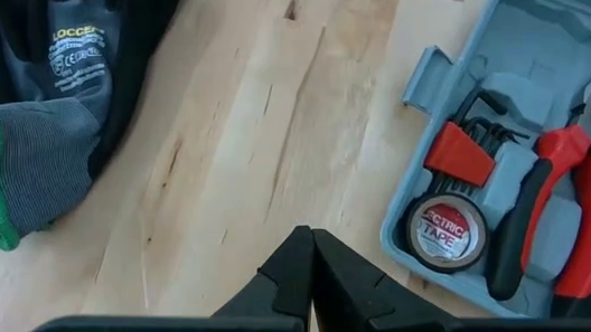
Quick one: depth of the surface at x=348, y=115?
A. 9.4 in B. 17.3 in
A.
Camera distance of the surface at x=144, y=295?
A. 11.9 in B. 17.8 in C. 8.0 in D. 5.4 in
C.
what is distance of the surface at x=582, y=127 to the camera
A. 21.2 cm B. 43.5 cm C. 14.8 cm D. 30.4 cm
A.
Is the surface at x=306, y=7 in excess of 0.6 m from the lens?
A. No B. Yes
A.
